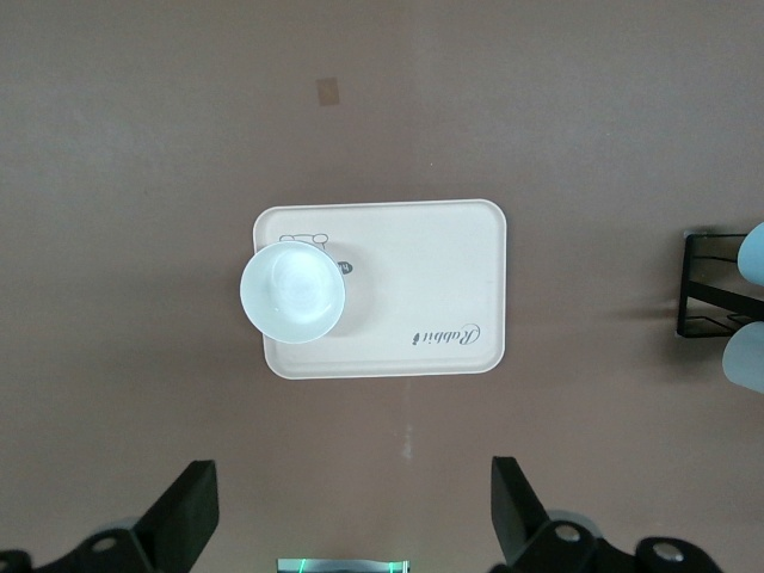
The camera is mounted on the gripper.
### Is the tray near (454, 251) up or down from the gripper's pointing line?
Up

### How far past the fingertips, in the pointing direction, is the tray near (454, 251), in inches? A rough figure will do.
16 in

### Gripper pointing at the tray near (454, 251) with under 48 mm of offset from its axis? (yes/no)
No

